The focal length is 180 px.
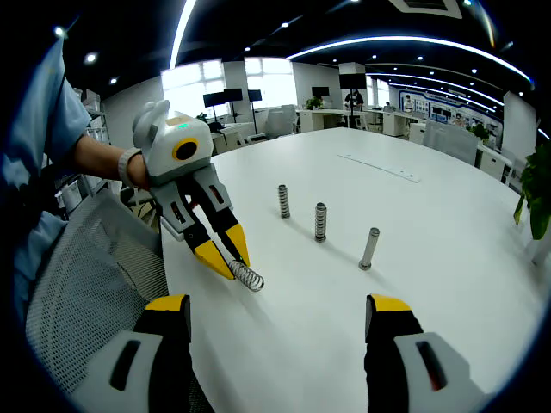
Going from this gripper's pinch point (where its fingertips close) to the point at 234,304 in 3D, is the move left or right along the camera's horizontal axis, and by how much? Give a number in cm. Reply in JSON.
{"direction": "left", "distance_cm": 5.6}

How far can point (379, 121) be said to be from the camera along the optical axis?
4.617 metres

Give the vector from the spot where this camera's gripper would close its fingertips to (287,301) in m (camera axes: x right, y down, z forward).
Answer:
(0.006, 0.038, 0.062)

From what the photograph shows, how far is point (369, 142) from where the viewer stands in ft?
2.463

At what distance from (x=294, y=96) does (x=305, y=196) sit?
5479 millimetres

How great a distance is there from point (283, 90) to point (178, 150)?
550.8cm

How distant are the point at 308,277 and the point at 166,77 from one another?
5.060 meters

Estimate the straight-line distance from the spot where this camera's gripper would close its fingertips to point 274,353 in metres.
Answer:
0.076

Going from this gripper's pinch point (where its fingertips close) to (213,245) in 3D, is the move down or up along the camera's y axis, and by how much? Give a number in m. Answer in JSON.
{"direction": "up", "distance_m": 0.028}

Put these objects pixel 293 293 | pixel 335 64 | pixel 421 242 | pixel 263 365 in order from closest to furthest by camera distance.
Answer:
pixel 263 365 → pixel 293 293 → pixel 421 242 → pixel 335 64

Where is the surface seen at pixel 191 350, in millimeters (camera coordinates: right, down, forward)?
(-94, 148, 137)

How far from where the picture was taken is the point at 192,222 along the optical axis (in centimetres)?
17.5

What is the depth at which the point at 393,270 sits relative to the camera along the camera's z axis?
0.196 m

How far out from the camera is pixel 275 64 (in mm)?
3914

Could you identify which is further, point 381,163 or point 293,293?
point 381,163

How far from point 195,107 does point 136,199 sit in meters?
3.292

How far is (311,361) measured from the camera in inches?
4.95

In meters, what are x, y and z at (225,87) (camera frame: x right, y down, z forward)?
(-1.378, -3.215, 3.696)

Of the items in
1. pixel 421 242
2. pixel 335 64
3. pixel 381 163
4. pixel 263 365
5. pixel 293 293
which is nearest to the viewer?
pixel 263 365

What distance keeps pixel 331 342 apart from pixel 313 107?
444.4 cm

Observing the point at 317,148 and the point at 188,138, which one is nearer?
the point at 188,138

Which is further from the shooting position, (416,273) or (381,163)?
(381,163)

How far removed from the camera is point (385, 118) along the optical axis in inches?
152.58

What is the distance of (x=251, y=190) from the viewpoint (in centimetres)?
43.0

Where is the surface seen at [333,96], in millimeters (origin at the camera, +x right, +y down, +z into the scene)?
(1862, -3969, 5097)

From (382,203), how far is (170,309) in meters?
0.371

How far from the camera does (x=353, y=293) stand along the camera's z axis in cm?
18.2
